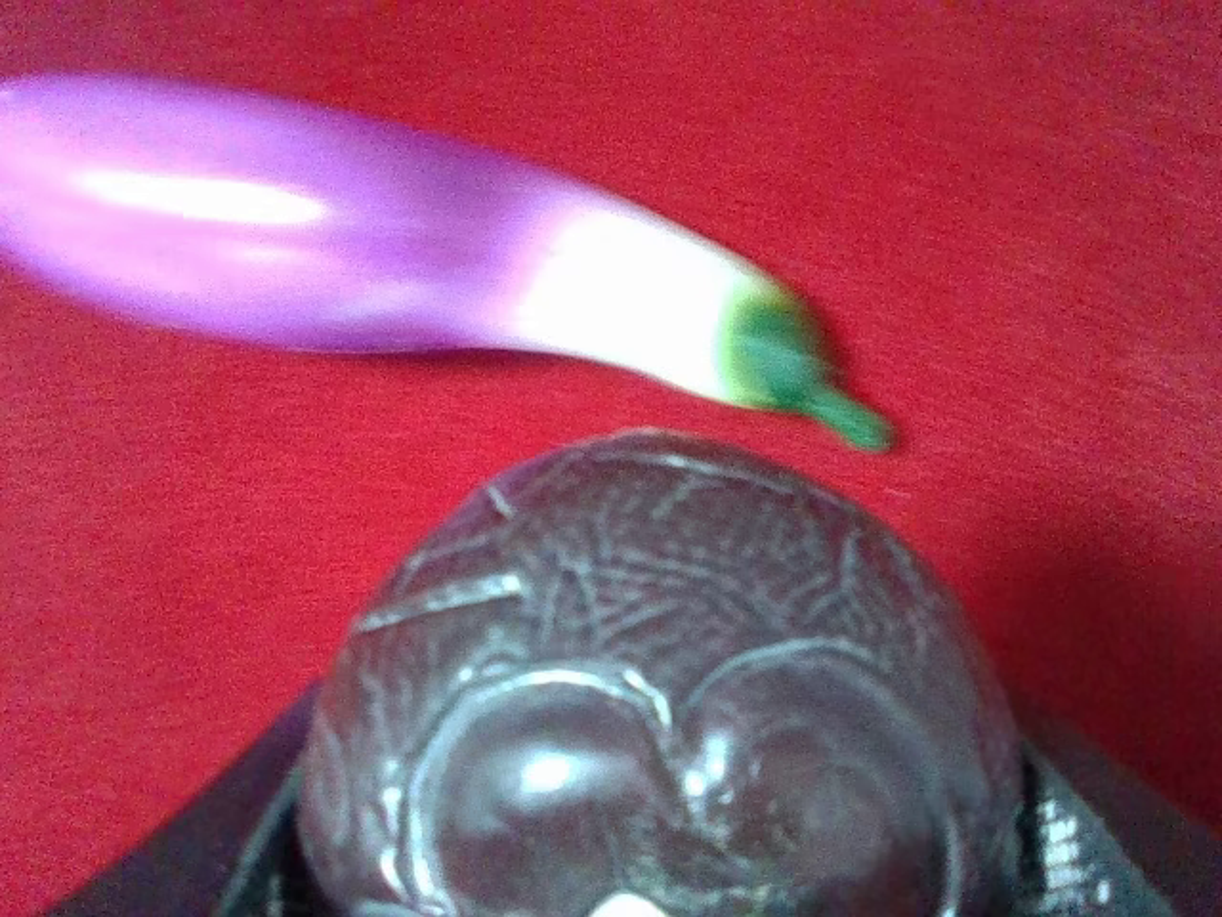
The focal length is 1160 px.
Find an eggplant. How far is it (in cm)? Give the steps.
Location: (382, 247)
Edge pixels: (430, 348), (466, 146)
Apparent size = sqrt((466 - 430)^2 + (348 - 146)^2) = 205 px
Physical size: about 4.1 cm
Distance = focal length * physical size / apparent size = 1160 * 4.1 / 205 = 23.2 cm
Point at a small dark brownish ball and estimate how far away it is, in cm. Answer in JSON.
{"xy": [648, 707], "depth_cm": 7.8}
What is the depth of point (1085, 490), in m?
0.267
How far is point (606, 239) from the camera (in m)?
0.237
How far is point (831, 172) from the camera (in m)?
0.257
